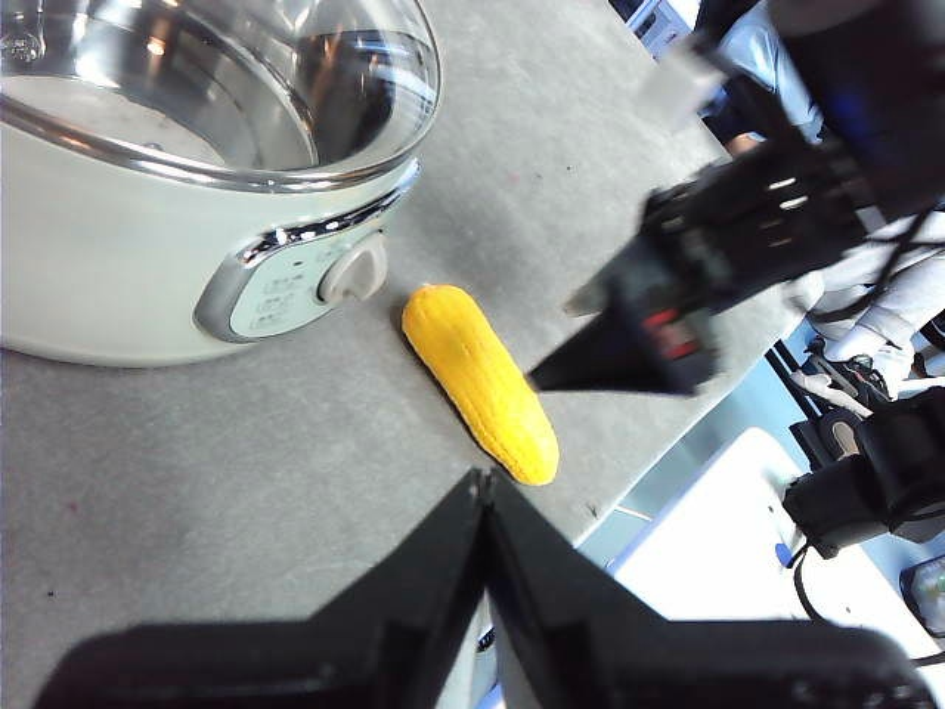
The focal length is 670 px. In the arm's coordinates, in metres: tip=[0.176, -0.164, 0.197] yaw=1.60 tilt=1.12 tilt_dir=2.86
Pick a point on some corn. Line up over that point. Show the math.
Corn: pixel (448, 331)
Spot straight below the gripper: (222, 690)
Gap right in the image ≈ 0.075 m
Gap up in the image ≈ 0.190 m
Image right, in the arm's axes = (cos(yaw), sin(yaw)) = (cos(1.60), sin(1.60)) = (-0.029, 1.000)
Image up, in the arm's axes = (-sin(yaw), cos(yaw)) = (-1.000, -0.029)
Move = gap right * image right + gap up * image up = 0.075 * (-0.029, 1.000) + 0.190 * (-1.000, -0.029) = (-0.192, 0.069) m
New position = tip + move = (0.176, -0.164) + (-0.192, 0.069) = (-0.016, -0.095) m
Length of the move = sqrt((-0.192)^2 + 0.069^2) = 0.204 m
Lined up to begin with (within 0.02 m)? 0.204 >= 0.02, so no
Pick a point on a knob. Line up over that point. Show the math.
Knob: pixel (356, 276)
Spot straight below the gripper: (222, 690)
Gap right in the image ≈ 0.003 m
Gap up in the image ≈ 0.159 m
Image right, in the arm's axes = (cos(yaw), sin(yaw)) = (cos(1.60), sin(1.60)) = (-0.029, 1.000)
Image up, in the arm's axes = (-sin(yaw), cos(yaw)) = (-1.000, -0.029)
Move = gap right * image right + gap up * image up = 0.003 * (-0.029, 1.000) + 0.159 * (-1.000, -0.029) = (-0.159, -0.002) m
New position = tip + move = (0.176, -0.164) + (-0.159, -0.002) = (0.017, -0.166) m
Length of the move = sqrt((-0.159)^2 + (-0.002)^2) = 0.159 m
Lined up to begin with (within 0.02 m)? 0.159 >= 0.02, so no
